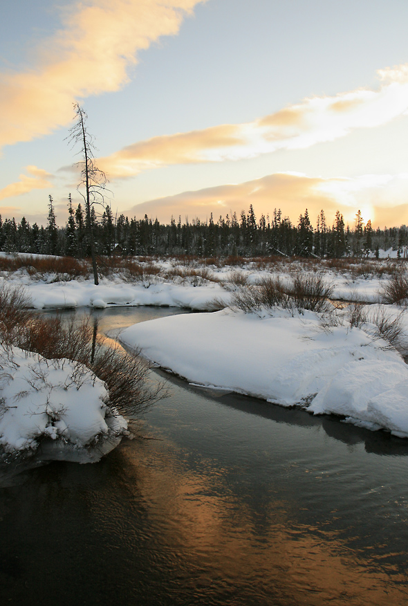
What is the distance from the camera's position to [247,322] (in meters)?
11.2

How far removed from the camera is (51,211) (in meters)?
69.8

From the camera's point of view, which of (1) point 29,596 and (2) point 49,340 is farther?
(2) point 49,340

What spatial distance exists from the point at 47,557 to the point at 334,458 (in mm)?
3875

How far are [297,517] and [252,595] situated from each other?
108cm

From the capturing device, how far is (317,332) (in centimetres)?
930

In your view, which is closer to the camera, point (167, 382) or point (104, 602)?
point (104, 602)

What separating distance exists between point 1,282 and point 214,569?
2061cm

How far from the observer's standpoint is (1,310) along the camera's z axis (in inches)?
275

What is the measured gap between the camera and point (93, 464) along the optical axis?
4.75 meters

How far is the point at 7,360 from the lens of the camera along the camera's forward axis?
5.05m

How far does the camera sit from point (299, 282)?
12.4m

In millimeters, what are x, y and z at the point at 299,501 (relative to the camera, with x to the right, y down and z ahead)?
(1148, 2376, 4129)

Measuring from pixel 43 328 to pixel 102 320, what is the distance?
911cm

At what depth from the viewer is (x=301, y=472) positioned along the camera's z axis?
469cm

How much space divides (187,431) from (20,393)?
8.67 ft

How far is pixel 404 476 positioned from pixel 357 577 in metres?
2.01

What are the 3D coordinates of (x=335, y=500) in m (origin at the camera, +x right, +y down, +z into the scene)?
(1.59, 2.39, 4.17)

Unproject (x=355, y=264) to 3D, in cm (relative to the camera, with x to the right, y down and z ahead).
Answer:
(1693, -428, 3841)

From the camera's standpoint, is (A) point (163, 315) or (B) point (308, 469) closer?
(B) point (308, 469)

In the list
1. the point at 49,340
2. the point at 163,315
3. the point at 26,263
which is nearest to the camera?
the point at 49,340

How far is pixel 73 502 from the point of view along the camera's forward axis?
4086mm

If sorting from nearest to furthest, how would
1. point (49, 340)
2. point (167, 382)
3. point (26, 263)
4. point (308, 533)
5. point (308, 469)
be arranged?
point (308, 533), point (308, 469), point (49, 340), point (167, 382), point (26, 263)
